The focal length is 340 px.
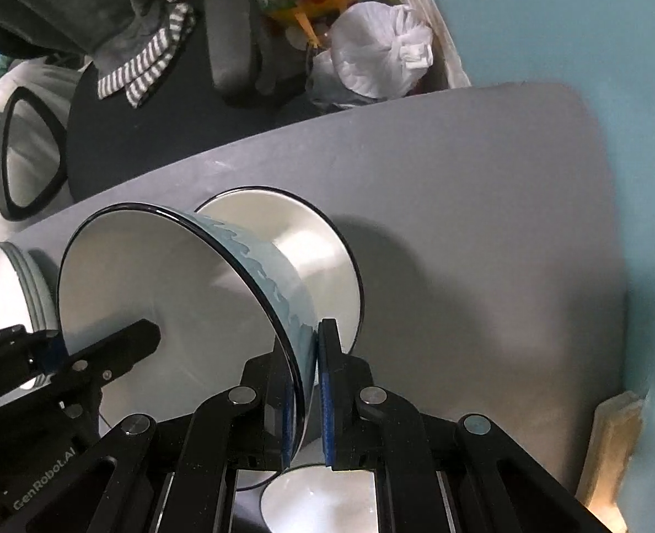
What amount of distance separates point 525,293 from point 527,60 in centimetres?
22.8

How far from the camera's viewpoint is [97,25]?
391 mm

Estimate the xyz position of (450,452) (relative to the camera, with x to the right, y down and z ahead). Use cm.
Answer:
(3.0, 4.4, 6.8)

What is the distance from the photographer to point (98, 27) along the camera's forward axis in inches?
15.59

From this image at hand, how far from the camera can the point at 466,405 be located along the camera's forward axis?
21.2cm

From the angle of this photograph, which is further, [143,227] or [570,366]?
[570,366]

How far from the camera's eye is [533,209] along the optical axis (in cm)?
18.8

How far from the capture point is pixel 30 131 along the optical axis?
2.271 feet

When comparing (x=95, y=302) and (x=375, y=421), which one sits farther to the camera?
(x=95, y=302)

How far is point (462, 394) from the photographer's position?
0.695 ft

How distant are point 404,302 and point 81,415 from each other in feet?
0.611

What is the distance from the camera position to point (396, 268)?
0.211 meters

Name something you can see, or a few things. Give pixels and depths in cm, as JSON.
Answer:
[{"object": "held bowl", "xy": [162, 307], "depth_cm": 14.9}, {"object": "office chair", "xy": [140, 125], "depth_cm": 48.4}]

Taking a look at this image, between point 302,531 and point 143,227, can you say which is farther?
point 302,531

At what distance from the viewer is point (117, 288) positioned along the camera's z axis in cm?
13.2

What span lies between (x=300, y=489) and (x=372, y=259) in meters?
0.156

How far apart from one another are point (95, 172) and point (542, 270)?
0.682 metres

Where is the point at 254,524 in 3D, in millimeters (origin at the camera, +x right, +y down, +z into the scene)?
(-67, 264, 265)
